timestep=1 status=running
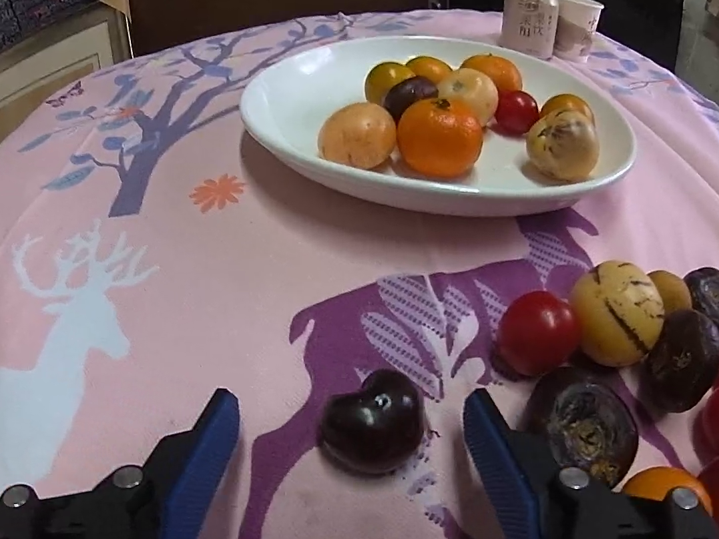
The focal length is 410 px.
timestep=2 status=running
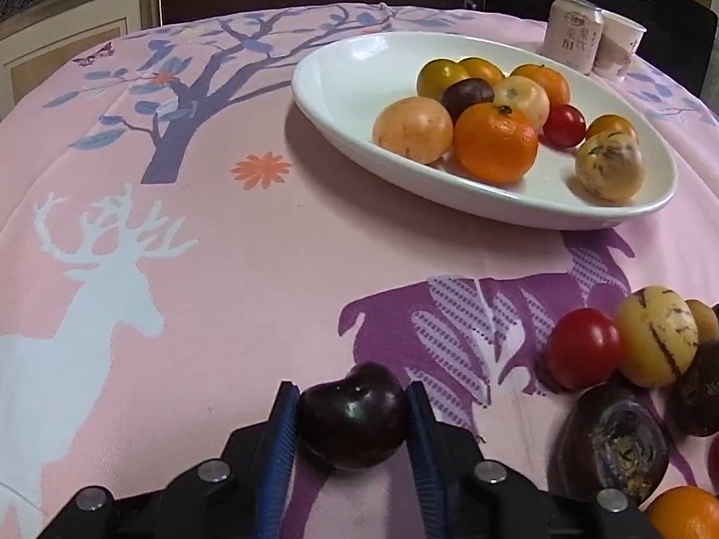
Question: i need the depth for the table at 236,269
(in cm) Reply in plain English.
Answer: The camera is 17.2 cm from the table at 236,269.

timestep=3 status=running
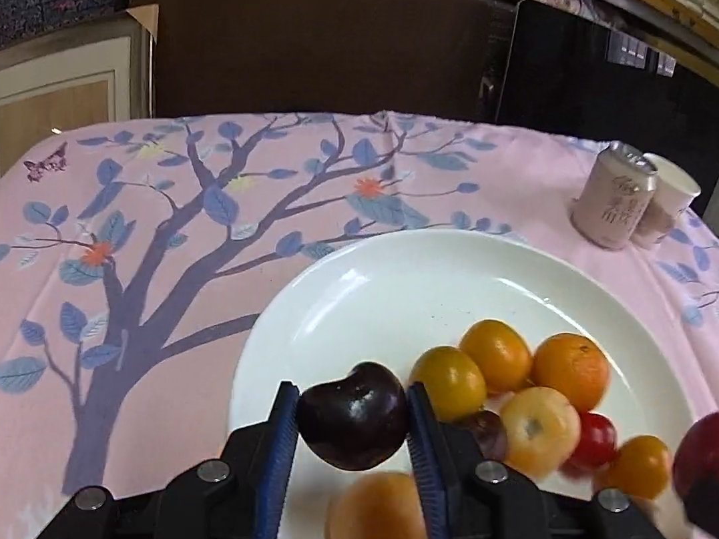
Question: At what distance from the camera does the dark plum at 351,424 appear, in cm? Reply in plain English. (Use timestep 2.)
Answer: The depth is 10.7 cm.

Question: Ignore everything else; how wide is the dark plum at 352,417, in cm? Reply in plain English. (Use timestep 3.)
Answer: Around 3.1 cm across.

